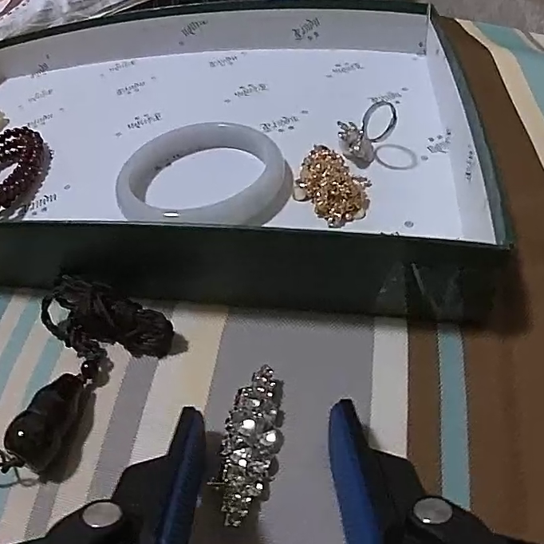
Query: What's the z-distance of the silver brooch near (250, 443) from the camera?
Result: About 0.125 m
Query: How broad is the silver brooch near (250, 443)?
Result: About 0.015 m
